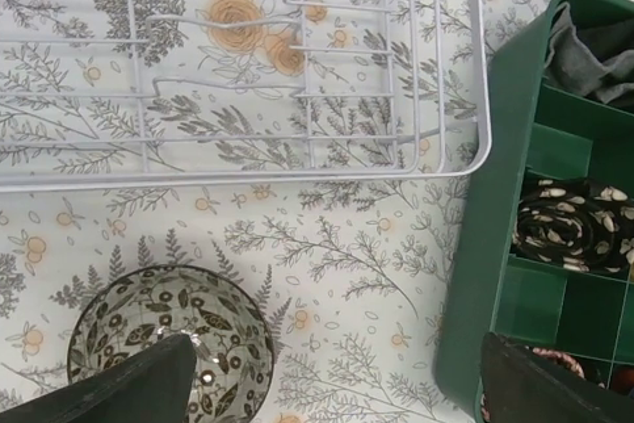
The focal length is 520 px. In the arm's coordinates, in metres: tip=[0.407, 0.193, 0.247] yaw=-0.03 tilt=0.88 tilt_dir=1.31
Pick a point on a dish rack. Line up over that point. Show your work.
Dish rack: at (96, 103)
Where the gripper would land: (255, 297)
Error right in the image ≈ -0.104 m
Error up in the image ≈ 0.130 m
Image right, in the arm's axes = (cos(yaw), sin(yaw)) = (cos(-0.03), sin(-0.03)) = (1.000, -0.030)
Image up, in the arm's axes = (-sin(yaw), cos(yaw)) = (0.030, 1.000)
Move = error right * image right + error up * image up = -0.104 * (1.000, -0.030) + 0.130 * (0.030, 1.000) = (-0.100, 0.133) m
Goal = tip + move = (0.407, 0.193) + (-0.100, 0.133) = (0.307, 0.326) m
Distance to move = sqrt((-0.100)^2 + 0.133^2) = 0.166 m
Lined up before the move (within 0.02 m)? 0.166 >= 0.02, so no
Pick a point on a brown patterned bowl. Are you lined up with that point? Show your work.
Brown patterned bowl: at (154, 302)
Where the gripper would land: (255, 297)
Error right in the image ≈ -0.068 m
Error up in the image ≈ -0.001 m
Image right, in the arm's axes = (cos(yaw), sin(yaw)) = (cos(-0.03), sin(-0.03)) = (1.000, -0.030)
Image up, in the arm's axes = (-sin(yaw), cos(yaw)) = (0.030, 1.000)
Move = error right * image right + error up * image up = -0.068 * (1.000, -0.030) + (-0.001) * (0.030, 1.000) = (-0.068, 0.001) m
Goal = tip + move = (0.407, 0.193) + (-0.068, 0.001) = (0.339, 0.194) m
Distance to move = sqrt((-0.068)^2 + 0.001^2) = 0.068 m
Lined up (within 0.02 m)? 0.068 >= 0.02, so no
